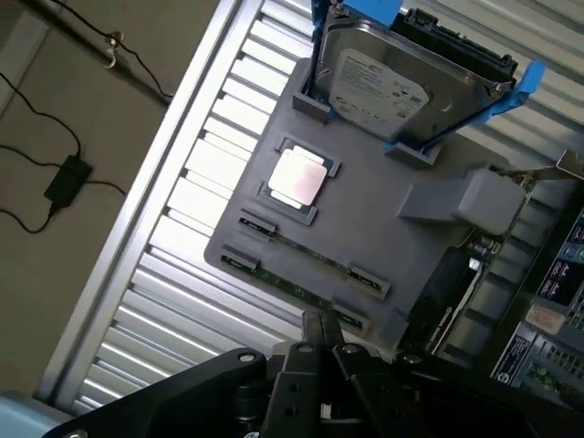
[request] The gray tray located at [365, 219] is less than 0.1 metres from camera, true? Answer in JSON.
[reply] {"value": false}
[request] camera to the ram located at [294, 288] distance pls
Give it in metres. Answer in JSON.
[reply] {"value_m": 0.33}
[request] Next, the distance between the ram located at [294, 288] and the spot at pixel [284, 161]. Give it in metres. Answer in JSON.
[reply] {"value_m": 0.12}
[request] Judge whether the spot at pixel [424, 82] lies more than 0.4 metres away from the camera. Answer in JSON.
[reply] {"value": false}
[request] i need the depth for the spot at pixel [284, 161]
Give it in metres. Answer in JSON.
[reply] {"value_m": 0.31}
